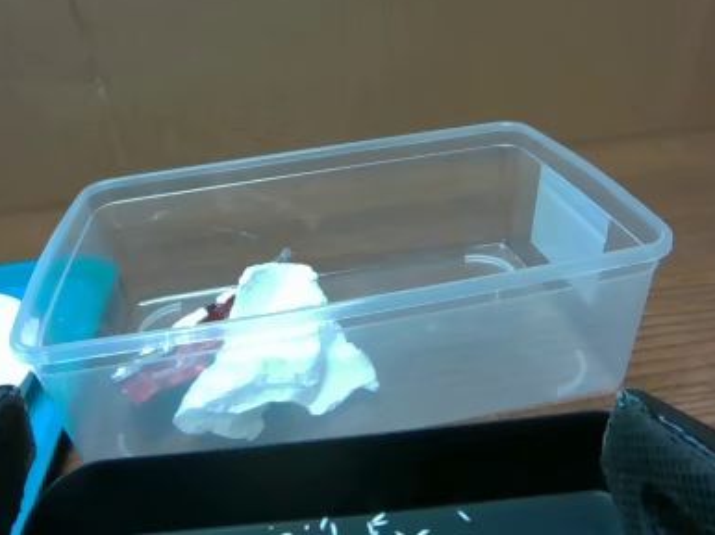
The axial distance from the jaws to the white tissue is 156mm.
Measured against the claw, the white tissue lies left.
